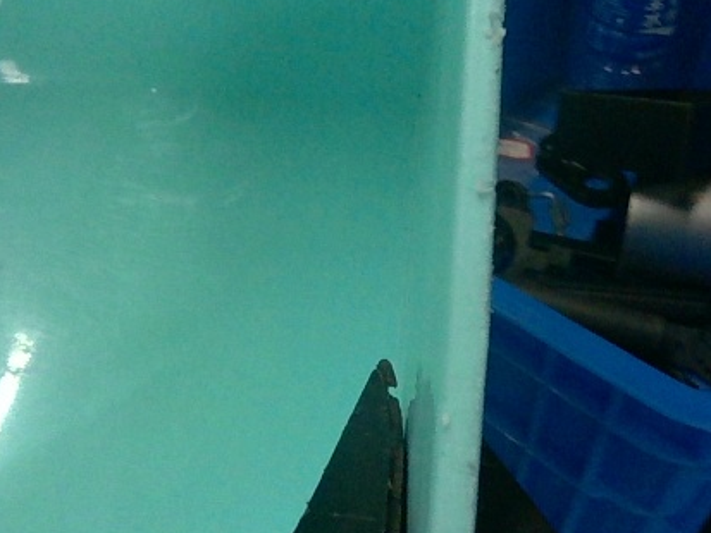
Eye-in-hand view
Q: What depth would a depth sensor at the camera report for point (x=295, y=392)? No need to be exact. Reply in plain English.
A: Looking through the camera, point (x=295, y=392) is about 166 mm away.
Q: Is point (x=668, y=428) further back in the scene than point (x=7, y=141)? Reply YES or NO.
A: YES.
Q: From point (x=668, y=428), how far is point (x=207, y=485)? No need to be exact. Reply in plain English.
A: The straight-line distance between point (x=668, y=428) and point (x=207, y=485) is 179 mm.
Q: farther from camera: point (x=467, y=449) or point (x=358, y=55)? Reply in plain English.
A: Of point (x=467, y=449) and point (x=358, y=55), the one with the larger depth is point (x=358, y=55).
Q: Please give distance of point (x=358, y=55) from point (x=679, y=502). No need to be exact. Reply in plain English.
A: In the real scene, point (x=358, y=55) and point (x=679, y=502) are separated by 225 mm, point to point.
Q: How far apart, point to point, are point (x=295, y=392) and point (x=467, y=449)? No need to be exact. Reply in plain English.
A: Taking depth into account, point (x=295, y=392) and point (x=467, y=449) are 101 mm apart.
